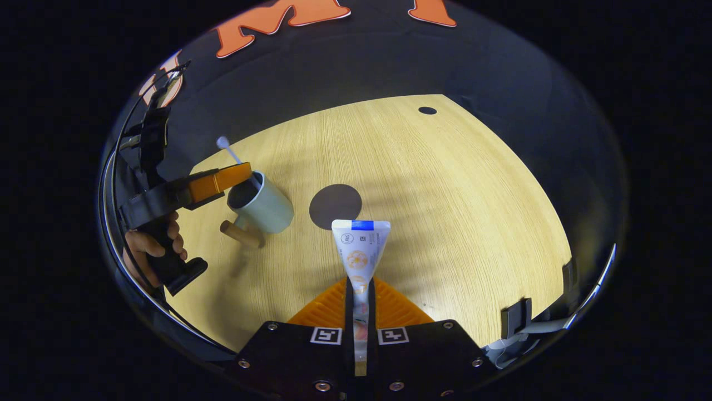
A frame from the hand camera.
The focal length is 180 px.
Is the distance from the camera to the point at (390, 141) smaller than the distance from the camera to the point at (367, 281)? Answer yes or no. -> no
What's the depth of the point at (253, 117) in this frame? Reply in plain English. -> 443 mm.
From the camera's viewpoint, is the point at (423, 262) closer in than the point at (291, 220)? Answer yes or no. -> yes
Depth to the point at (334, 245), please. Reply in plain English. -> Approximately 248 mm.
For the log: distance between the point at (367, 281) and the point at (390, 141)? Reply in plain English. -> I'd say 319 mm.
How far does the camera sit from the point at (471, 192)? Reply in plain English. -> Its depth is about 249 mm.
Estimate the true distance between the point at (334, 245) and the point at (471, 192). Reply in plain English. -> approx 237 mm
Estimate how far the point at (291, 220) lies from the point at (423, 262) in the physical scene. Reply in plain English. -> The distance is about 215 mm.
